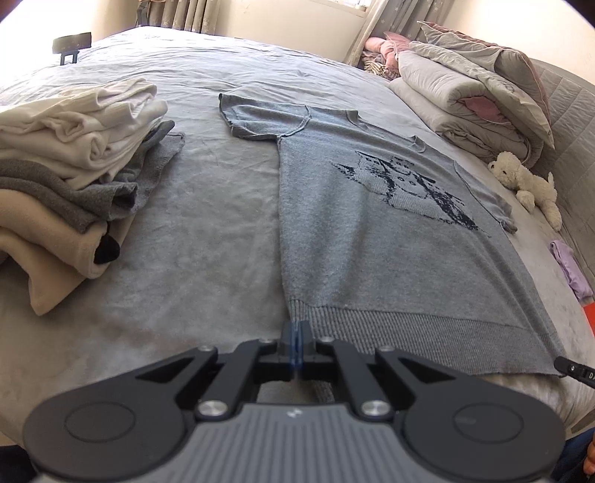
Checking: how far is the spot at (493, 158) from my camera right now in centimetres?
76.4 cm
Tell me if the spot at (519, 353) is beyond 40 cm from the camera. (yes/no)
no
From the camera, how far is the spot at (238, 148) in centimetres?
33.2 cm
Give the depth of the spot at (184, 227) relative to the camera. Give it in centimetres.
22.6 cm
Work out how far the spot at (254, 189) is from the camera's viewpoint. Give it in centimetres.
28.6 cm
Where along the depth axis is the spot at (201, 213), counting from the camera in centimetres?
24.1 cm
